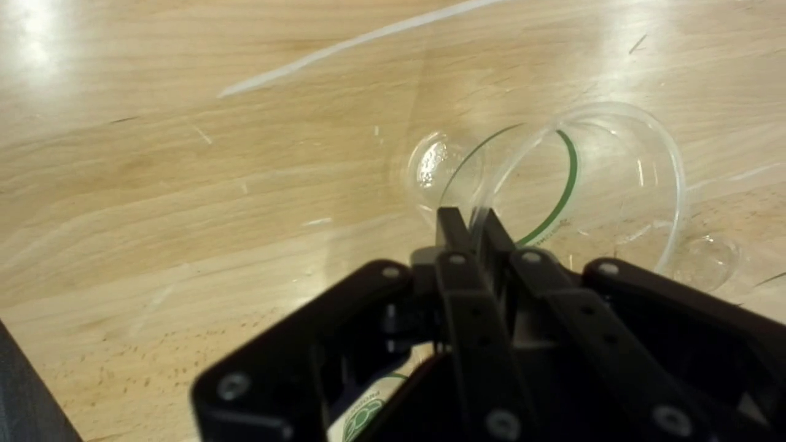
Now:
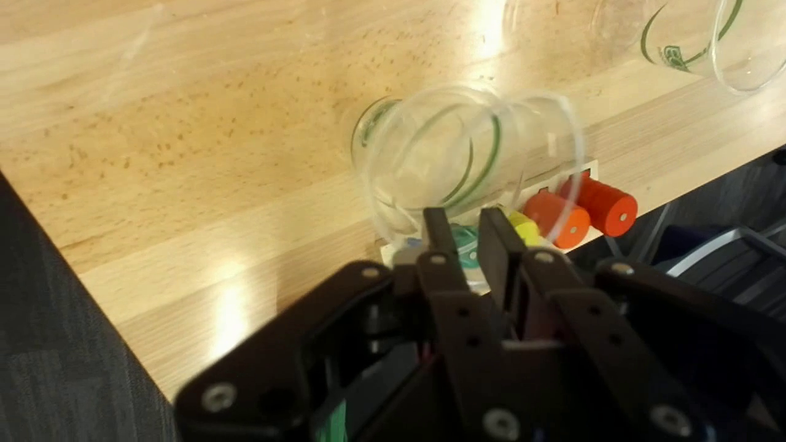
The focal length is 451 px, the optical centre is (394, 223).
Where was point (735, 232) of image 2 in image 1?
out of view
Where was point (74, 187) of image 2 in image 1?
[101, 399]
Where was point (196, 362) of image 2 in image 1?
out of view
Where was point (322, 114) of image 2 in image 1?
hidden
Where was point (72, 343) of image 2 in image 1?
hidden
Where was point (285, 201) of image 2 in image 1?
hidden
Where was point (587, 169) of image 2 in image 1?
hidden
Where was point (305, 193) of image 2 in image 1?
hidden
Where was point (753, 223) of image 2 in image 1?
out of view
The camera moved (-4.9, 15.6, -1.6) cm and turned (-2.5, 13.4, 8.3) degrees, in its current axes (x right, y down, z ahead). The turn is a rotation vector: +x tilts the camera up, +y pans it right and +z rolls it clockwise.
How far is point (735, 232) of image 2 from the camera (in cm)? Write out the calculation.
Same point in image 1: out of view, so can't triangulate
Depth by eye ≈ 146.1 cm
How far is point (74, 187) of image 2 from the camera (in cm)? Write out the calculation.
Same point in image 1: (101, 399)
Lens distortion: small
With the camera's turn undone = (101, 399) rotated by (2.5, -13.4, -8.3) degrees = (-35, 466)
Shift in y = 466 − 187 = 279 px
Pixels from centre = 466 − 223 = 243 px
Depth = (focal length × move down − pixels from centre × move ahead) ÷ shift = (451 × 15.6 − 243 × (-1.6)) ÷ 279 = (7035.6 − (-388.8)) ÷ 279 = 7424.4 ÷ 279 = 26.6 cm
